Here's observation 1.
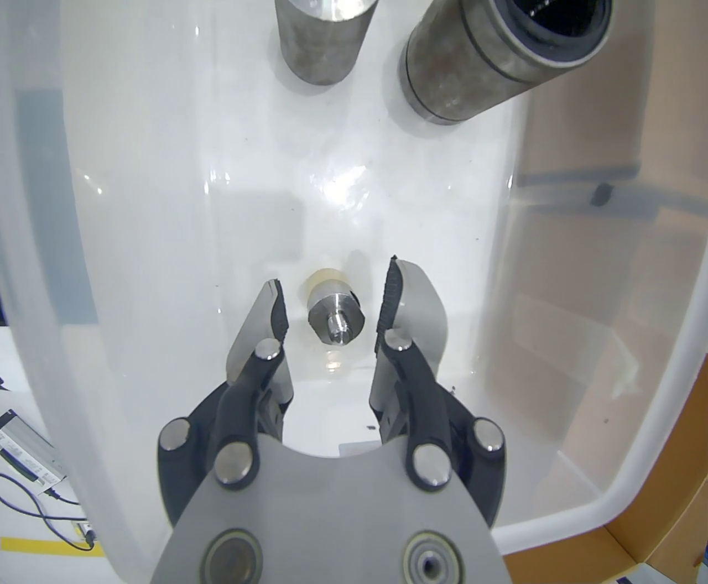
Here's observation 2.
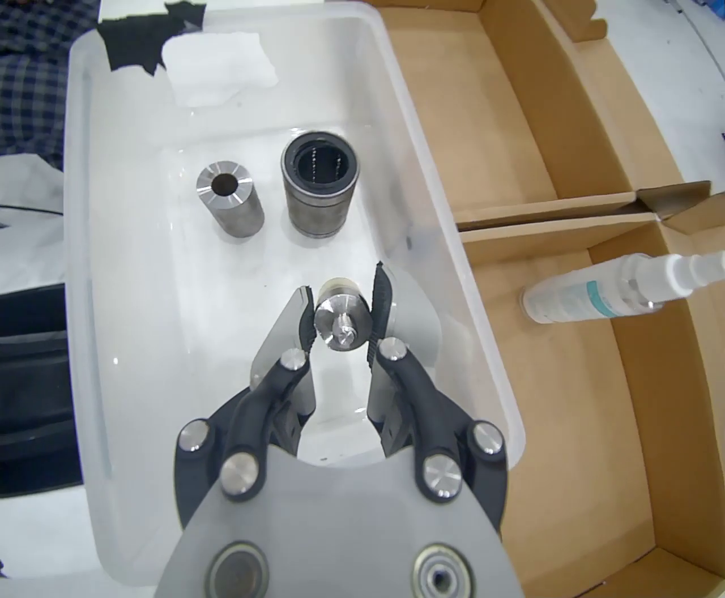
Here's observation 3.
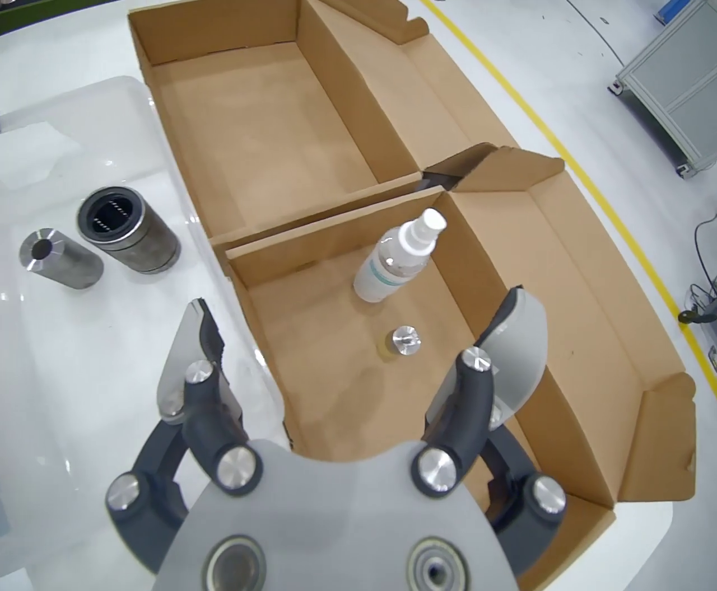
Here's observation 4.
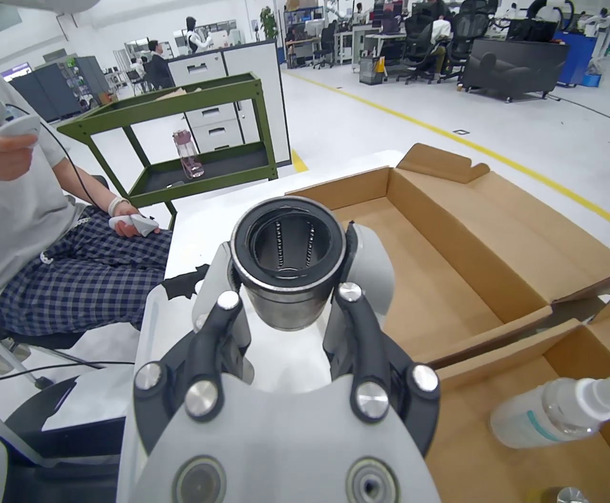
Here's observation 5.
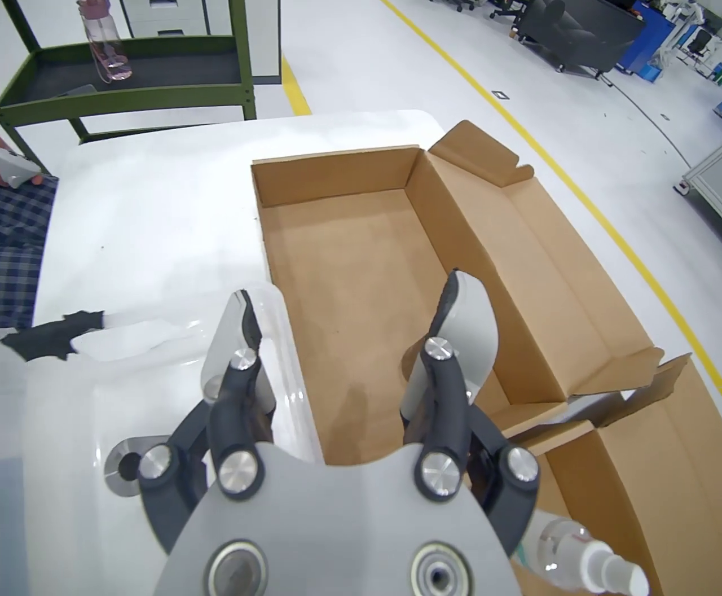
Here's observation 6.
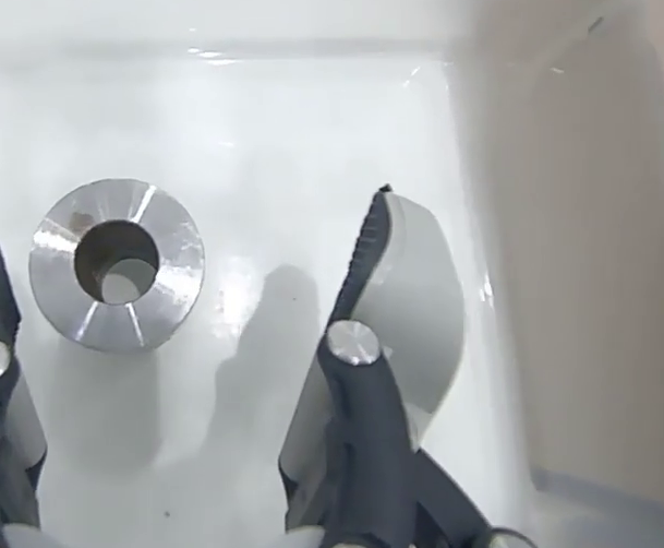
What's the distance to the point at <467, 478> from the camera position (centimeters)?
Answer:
17.4
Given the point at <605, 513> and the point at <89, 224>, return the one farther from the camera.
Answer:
point at <605, 513>
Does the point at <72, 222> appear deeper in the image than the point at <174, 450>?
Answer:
No
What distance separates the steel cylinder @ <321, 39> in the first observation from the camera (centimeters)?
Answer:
8.8
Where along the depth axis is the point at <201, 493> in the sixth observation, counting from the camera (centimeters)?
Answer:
15.1
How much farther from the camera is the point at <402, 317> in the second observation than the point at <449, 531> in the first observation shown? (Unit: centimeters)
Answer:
5.4
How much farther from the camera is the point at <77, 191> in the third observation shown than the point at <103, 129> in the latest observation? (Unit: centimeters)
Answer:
10.2
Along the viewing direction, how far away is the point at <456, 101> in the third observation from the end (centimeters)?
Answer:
273.2
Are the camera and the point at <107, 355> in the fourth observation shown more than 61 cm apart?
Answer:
Yes
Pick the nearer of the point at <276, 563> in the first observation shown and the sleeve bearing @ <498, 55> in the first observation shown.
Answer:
point at <276, 563> in the first observation shown
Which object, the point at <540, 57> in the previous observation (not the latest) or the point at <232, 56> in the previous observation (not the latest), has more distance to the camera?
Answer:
point at <540, 57> in the previous observation (not the latest)
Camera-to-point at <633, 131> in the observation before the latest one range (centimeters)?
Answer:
222.2
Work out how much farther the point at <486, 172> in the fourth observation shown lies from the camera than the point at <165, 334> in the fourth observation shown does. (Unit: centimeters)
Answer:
20.9
